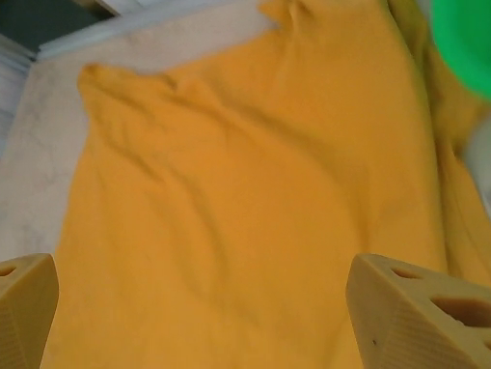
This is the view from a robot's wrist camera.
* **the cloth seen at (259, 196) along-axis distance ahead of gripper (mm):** 252
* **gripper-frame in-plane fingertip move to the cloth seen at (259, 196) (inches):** right 2.3, down 6.3
